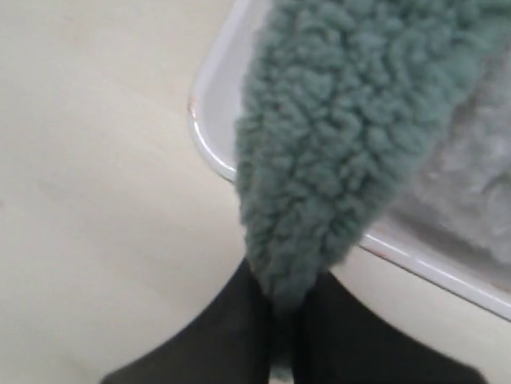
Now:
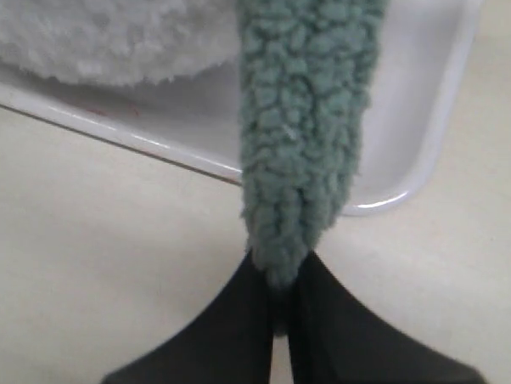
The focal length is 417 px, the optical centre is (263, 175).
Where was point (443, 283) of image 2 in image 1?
out of view
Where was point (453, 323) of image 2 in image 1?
out of view
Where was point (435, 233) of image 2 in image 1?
out of view
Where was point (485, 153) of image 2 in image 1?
out of view
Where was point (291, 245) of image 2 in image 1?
moved
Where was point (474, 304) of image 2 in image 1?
out of view
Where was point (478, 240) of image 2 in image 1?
out of view
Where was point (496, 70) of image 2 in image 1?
out of view
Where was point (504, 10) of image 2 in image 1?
out of view
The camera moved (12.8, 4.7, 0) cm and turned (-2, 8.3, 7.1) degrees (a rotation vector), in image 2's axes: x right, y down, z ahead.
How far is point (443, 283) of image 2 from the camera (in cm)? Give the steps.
Match in image 1: out of view, so can't triangulate
Depth by eye ≈ 16.1 cm
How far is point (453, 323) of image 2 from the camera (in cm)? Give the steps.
Match in image 1: out of view, so can't triangulate
Depth by eye ≈ 15.9 cm
